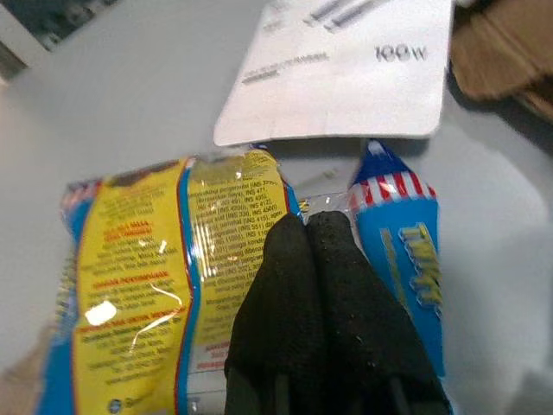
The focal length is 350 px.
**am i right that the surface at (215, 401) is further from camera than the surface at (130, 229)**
no

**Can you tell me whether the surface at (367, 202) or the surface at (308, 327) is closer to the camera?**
the surface at (308, 327)

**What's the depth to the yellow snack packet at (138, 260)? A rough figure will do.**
12 cm

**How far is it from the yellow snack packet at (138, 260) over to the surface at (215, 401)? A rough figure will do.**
5 cm

